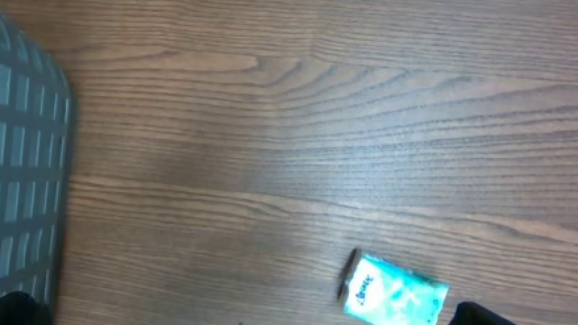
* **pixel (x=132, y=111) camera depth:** 38.2 centimeters
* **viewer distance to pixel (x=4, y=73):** 24.1 centimeters
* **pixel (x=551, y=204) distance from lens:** 38.6 centimeters
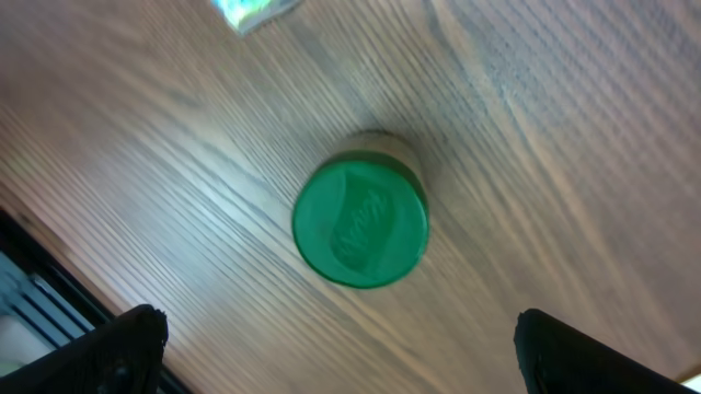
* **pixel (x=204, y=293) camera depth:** 30.1 centimeters
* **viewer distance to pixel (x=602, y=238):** 23.5 centimeters
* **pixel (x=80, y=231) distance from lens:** 30.2 centimeters
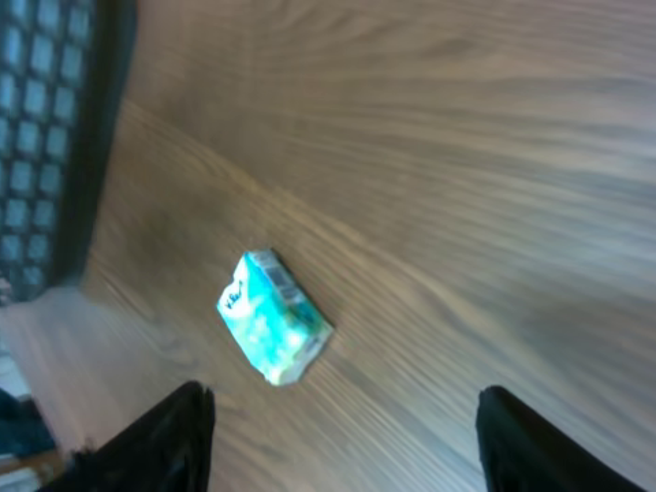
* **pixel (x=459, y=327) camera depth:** 22.3 centimeters
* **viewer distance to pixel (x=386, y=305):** 25.1 centimeters
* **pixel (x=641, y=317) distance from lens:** 17.2 centimeters
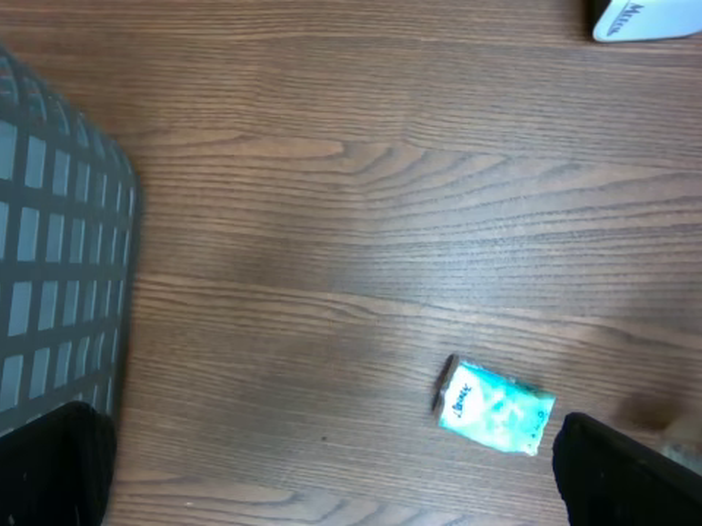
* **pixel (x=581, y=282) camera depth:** 37.6 centimeters
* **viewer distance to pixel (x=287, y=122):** 39.0 centimeters
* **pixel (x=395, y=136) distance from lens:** 38.6 centimeters
